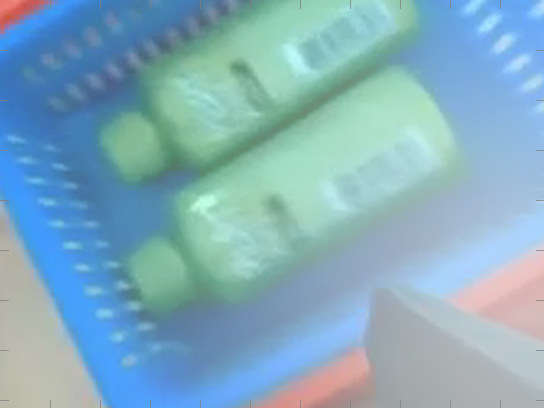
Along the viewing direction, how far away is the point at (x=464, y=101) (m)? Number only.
0.258
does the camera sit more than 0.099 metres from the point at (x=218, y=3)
yes
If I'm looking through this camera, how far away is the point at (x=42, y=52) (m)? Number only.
0.215
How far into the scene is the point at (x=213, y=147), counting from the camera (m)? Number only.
0.234
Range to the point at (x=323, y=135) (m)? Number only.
0.230
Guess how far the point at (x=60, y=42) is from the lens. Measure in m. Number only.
0.216
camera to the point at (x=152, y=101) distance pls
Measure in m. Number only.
0.235
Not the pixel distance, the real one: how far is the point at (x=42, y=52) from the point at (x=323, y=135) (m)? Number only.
0.082
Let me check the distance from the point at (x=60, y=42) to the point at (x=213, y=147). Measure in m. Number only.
0.054
